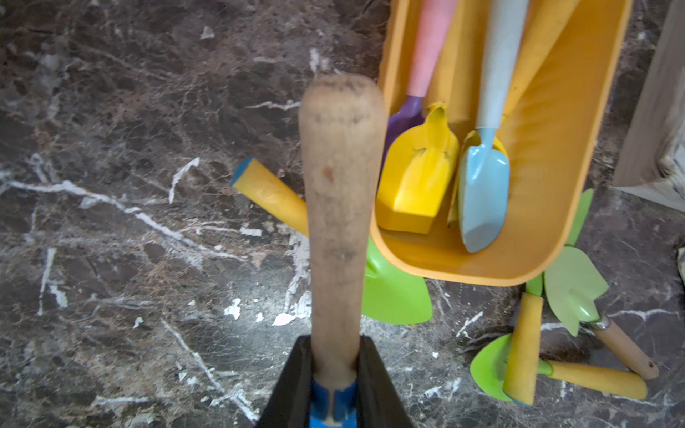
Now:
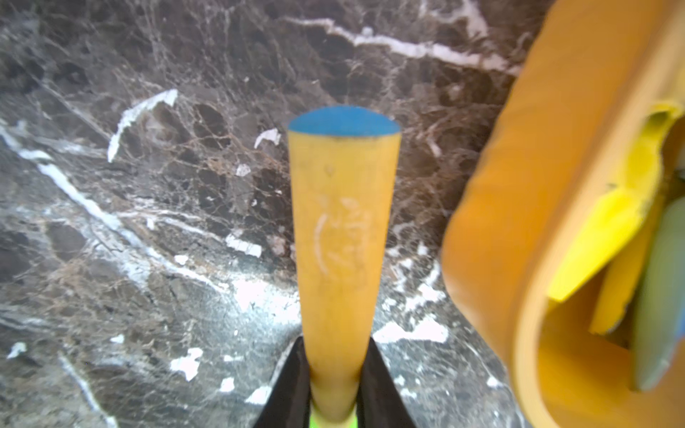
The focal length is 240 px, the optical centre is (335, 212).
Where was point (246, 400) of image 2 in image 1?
[272, 324]
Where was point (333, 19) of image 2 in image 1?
[271, 101]
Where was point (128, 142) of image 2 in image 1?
[178, 191]
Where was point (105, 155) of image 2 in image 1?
[167, 200]
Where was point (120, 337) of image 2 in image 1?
[192, 301]
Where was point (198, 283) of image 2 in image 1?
[230, 259]
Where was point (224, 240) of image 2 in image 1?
[239, 231]
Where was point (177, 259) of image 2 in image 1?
[215, 248]
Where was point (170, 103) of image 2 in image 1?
[196, 165]
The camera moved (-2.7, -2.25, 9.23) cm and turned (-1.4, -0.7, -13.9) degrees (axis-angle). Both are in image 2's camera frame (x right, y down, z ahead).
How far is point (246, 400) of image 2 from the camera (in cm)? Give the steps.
In image 1: (272, 324)
Lens distortion: small, but non-square pixels can throw off triangulation
Estimated depth ≈ 13.4 cm
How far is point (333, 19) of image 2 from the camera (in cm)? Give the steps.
In image 1: (271, 101)
Lens distortion: small, but non-square pixels can throw off triangulation
Estimated depth ≈ 10.4 cm
